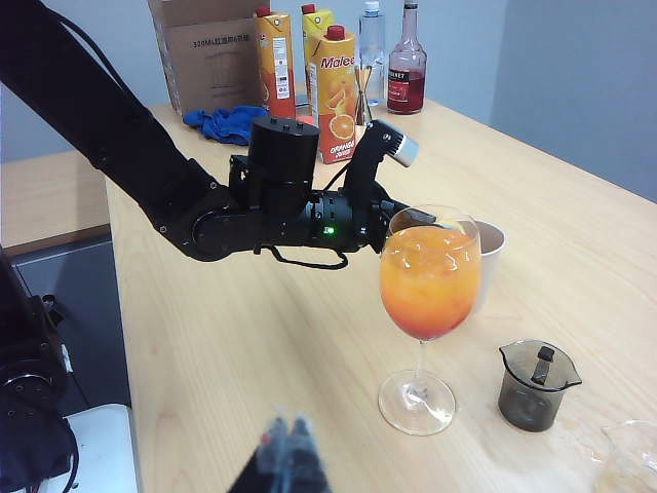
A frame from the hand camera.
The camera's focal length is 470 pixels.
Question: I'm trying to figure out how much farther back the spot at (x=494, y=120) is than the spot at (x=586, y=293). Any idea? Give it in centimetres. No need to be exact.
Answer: It's 215 cm deeper.

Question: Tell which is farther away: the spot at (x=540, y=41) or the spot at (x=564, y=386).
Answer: Probably the spot at (x=540, y=41).

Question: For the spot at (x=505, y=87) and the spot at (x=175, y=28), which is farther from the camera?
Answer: That's the spot at (x=505, y=87).

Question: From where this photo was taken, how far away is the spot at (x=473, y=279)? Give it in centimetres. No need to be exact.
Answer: About 34 cm from the camera.

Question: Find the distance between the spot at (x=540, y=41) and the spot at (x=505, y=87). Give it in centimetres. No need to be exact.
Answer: That's roughly 35 cm.

